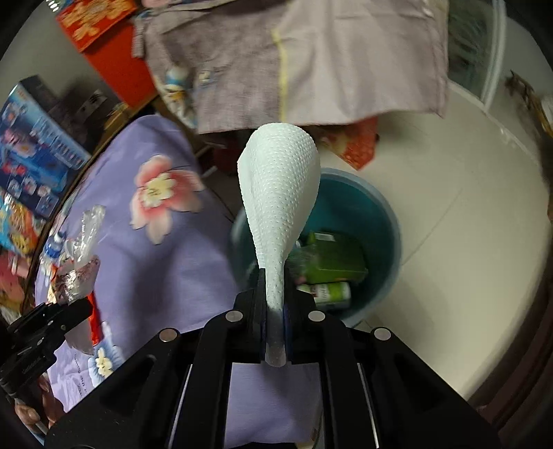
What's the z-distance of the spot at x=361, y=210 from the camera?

31.5 centimetres

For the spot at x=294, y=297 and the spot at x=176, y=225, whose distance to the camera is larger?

The spot at x=176, y=225

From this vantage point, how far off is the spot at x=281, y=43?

37.2 centimetres

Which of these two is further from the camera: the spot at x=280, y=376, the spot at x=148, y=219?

The spot at x=148, y=219

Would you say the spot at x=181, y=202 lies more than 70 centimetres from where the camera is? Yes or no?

No

